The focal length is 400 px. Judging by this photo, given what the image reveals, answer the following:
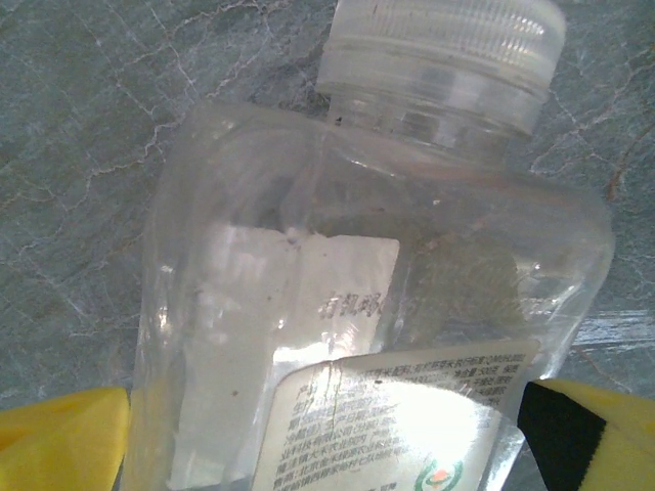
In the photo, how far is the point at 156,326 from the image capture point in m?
0.13

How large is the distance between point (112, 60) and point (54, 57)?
17 millimetres

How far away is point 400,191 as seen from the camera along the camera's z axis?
101mm

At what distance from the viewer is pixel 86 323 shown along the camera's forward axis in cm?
14.1

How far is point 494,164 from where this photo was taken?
0.11 m

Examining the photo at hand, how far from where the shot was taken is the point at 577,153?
0.11 meters

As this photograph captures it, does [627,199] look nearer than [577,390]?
No

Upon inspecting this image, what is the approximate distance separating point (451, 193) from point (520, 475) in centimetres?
11.6

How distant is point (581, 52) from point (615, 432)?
0.09m

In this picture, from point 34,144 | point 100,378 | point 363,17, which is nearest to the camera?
point 363,17

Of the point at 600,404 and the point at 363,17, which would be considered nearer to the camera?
the point at 600,404

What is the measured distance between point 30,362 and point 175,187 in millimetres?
94

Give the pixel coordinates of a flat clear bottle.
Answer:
(358, 266)

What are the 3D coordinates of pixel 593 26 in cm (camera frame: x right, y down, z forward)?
(6.8, -5.6, 10.1)

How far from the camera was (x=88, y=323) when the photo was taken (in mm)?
141

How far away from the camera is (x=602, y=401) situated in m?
0.07

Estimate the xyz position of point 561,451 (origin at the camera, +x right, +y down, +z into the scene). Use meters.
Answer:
(0.048, 0.041, 0.080)

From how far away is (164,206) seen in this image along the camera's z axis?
12.3 cm
